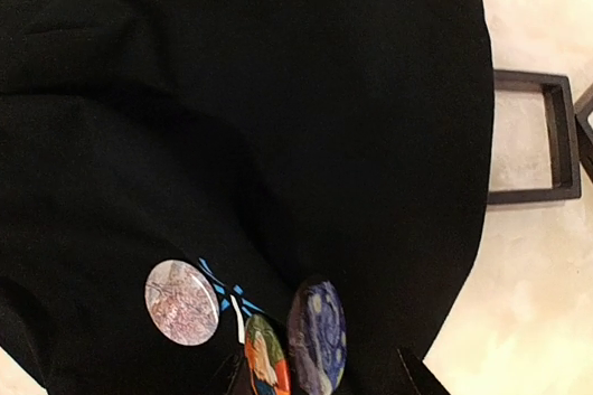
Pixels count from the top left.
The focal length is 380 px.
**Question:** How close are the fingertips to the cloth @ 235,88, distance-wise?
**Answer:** ~5.1 inches

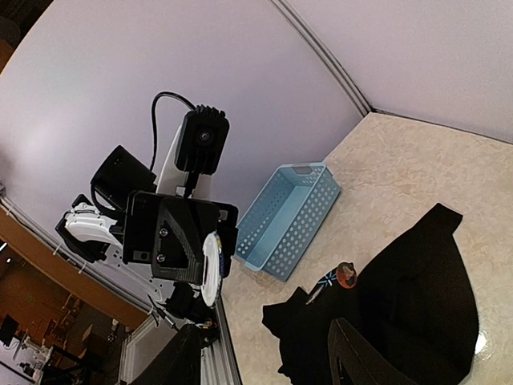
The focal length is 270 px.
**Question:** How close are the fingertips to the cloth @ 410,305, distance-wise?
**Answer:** ~13.4 inches

